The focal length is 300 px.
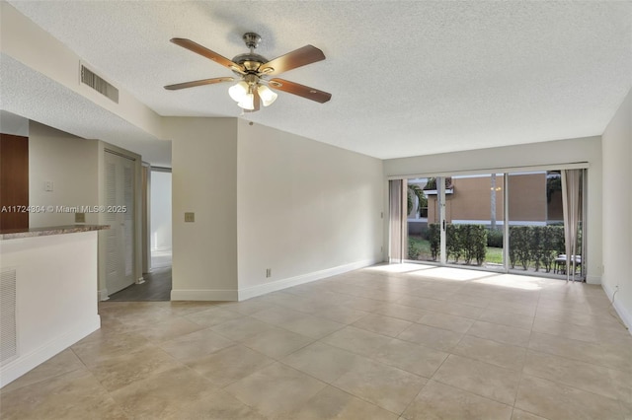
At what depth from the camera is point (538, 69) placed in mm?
2766

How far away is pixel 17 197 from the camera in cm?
441

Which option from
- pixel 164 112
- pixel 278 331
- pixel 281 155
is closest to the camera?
pixel 278 331

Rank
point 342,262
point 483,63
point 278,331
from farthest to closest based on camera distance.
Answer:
1. point 342,262
2. point 278,331
3. point 483,63

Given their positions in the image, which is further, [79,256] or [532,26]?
[79,256]

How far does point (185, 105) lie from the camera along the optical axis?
149 inches

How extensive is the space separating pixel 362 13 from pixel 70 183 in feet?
14.6

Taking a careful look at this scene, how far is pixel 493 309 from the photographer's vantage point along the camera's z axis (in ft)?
12.9

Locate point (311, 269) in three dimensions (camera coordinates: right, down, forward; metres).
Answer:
(-0.08, 1.09, 5.53)

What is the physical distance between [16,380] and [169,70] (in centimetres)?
278

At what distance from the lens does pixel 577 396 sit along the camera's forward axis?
2074mm

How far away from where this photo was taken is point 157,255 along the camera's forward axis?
857 centimetres

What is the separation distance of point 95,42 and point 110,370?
8.48 feet

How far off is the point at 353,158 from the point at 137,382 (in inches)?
213

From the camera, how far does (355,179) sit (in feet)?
21.9

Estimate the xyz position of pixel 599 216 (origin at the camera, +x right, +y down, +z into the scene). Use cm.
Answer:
(479, 11, 512)

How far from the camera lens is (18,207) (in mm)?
4332

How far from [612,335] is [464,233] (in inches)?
149

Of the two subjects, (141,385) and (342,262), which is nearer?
(141,385)

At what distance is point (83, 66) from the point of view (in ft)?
8.55

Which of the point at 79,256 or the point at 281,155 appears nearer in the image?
the point at 79,256

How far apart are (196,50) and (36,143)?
3.79 meters

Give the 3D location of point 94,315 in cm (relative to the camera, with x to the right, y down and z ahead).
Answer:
(-239, 113, 327)
